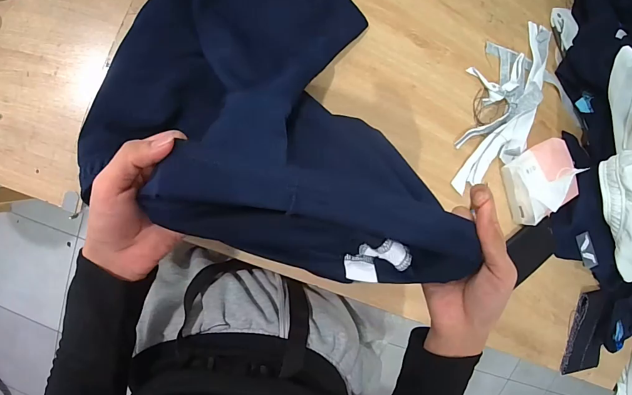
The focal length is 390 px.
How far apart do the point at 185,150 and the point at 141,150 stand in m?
0.031

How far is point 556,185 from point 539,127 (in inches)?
4.62

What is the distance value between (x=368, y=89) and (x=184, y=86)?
0.732 ft

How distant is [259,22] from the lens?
403mm

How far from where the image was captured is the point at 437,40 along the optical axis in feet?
1.604

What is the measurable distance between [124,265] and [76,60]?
0.292 metres

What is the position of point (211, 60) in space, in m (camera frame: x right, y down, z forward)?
(-0.105, -0.151, 0.388)

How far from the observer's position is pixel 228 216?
0.976 feet

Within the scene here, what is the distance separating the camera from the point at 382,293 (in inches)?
20.30

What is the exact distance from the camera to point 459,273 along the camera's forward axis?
337mm

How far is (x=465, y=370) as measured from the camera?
0.369 meters

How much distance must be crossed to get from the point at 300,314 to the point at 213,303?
0.100 m

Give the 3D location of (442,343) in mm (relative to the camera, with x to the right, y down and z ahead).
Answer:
(131, 136, 347)

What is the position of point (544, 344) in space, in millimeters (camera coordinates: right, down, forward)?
(445, 243, 595)

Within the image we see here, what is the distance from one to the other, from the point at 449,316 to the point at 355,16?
0.363 m

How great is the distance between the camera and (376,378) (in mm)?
490

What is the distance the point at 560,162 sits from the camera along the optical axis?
50.3 centimetres

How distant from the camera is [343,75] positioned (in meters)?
0.464
